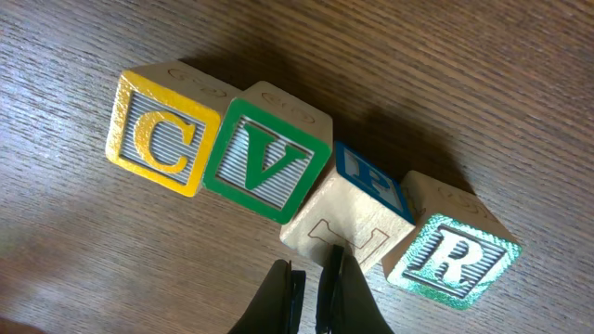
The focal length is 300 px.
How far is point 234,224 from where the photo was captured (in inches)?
5.22

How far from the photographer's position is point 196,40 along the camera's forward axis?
0.338 feet

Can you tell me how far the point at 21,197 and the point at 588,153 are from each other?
0.767 ft

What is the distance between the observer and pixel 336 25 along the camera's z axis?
96mm

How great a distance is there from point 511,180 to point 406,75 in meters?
0.057

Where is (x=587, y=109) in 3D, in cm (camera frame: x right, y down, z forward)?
(9.6, -1.9, 9.8)

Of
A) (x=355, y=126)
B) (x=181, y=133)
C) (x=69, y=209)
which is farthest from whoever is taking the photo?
(x=69, y=209)

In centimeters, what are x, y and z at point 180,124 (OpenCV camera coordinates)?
(-3.2, -1.2, 8.5)

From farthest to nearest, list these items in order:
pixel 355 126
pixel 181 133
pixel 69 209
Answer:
pixel 69 209, pixel 355 126, pixel 181 133

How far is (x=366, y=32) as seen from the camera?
0.096 metres

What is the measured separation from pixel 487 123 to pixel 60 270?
0.689 feet

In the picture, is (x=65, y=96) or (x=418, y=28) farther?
(x=65, y=96)

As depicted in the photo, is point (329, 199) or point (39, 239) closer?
point (329, 199)

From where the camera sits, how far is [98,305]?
16.5cm

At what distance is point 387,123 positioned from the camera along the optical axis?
107 mm

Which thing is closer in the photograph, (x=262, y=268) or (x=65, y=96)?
(x=65, y=96)

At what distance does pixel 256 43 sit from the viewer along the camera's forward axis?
10.1cm

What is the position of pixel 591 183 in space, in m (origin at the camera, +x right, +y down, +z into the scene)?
(0.107, 0.006, 0.108)

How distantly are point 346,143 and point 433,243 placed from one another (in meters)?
0.045

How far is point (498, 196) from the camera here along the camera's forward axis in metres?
0.114

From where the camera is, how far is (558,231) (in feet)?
0.384

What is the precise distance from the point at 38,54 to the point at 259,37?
0.277 ft

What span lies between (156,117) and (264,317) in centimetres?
6.1
